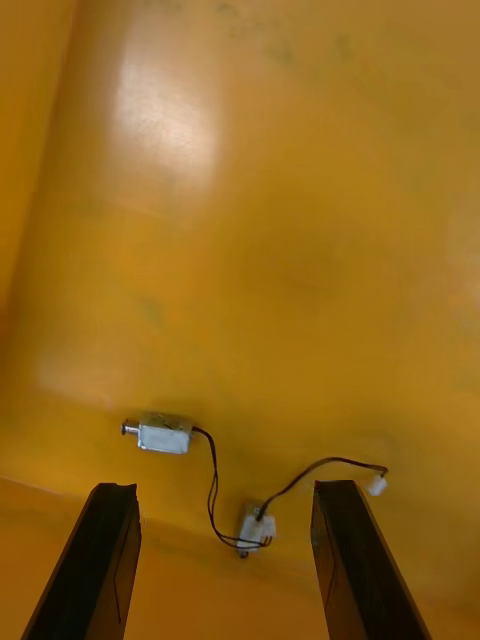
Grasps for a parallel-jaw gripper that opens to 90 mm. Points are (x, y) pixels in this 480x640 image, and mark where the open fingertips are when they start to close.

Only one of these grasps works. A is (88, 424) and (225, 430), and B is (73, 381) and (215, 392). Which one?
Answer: A

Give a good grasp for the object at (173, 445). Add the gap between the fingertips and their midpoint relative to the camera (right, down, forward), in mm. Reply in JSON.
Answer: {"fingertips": [[156, 461], [158, 393]], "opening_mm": 34, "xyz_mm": [-31, 50, 167]}

